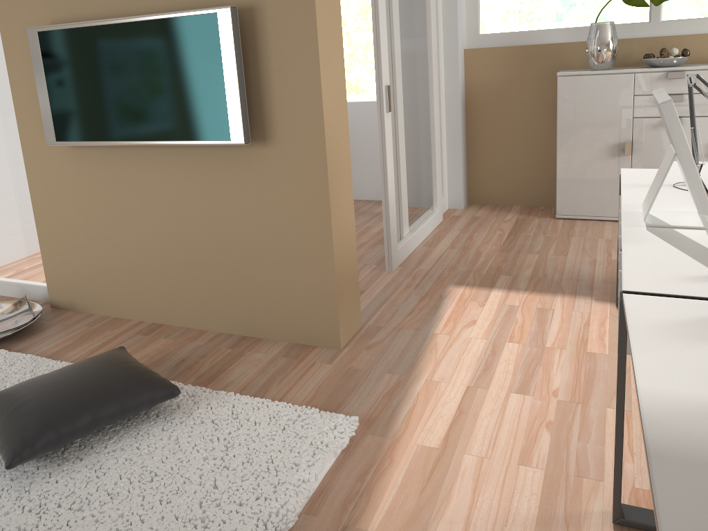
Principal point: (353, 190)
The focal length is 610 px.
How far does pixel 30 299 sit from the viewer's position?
12.0 feet

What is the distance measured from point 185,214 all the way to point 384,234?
4.12ft

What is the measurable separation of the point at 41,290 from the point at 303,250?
1.87 metres

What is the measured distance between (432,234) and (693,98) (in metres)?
2.24

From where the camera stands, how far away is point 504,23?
4911mm

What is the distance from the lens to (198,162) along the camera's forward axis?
287 centimetres

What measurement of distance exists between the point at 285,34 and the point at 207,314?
4.74 feet

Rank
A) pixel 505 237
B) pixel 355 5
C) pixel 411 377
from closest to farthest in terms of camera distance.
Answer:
1. pixel 411 377
2. pixel 505 237
3. pixel 355 5

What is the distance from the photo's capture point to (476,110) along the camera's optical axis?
5.05 m

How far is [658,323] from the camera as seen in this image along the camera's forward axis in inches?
52.7

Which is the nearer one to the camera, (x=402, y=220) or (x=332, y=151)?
(x=332, y=151)

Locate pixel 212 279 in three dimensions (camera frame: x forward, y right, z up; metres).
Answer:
(2.99, -0.70, -0.44)

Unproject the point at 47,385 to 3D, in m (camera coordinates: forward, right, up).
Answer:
(2.20, -1.11, -0.71)

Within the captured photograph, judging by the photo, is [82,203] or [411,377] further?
[82,203]

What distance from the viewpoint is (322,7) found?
8.27ft

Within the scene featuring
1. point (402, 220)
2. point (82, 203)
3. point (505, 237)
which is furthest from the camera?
point (505, 237)

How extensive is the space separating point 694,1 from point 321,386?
386cm

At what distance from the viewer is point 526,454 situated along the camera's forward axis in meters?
2.00

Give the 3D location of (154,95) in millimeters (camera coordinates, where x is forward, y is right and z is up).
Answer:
(2728, -894, 424)

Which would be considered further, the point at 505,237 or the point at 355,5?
the point at 355,5

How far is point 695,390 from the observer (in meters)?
1.08

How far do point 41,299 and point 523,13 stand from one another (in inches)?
157

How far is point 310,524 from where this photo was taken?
1.76 meters
